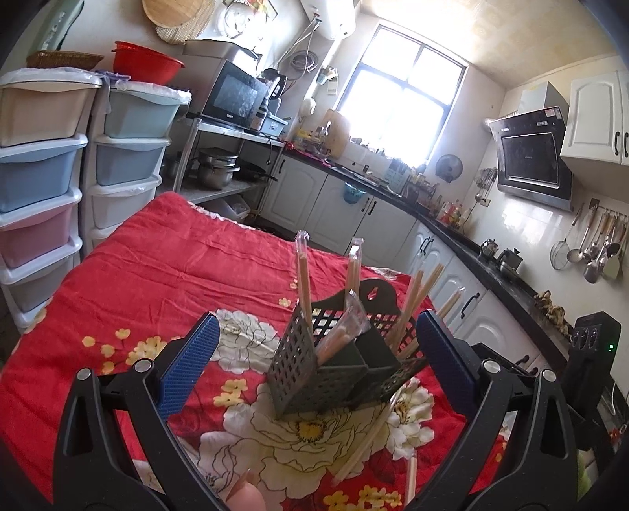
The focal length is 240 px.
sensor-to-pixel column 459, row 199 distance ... 2.19 metres
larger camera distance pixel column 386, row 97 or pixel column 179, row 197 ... pixel column 386, row 97
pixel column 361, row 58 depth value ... 2.01 metres
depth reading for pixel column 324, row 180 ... 1.90 metres
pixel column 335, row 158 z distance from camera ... 2.31 metres
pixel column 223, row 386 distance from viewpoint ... 0.23 metres
